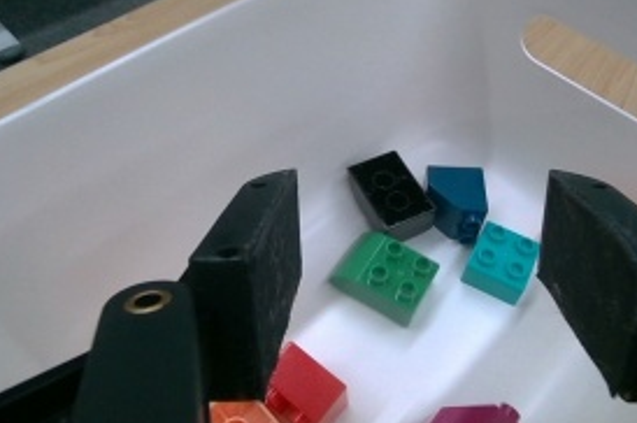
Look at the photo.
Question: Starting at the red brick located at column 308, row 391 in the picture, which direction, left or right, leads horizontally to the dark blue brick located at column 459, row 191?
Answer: right

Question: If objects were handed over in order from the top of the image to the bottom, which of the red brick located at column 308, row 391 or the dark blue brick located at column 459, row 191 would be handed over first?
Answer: the dark blue brick

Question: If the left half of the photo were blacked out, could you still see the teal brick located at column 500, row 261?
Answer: yes

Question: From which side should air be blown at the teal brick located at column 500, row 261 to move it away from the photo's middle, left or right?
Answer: left

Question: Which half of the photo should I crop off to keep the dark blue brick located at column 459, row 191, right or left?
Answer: left

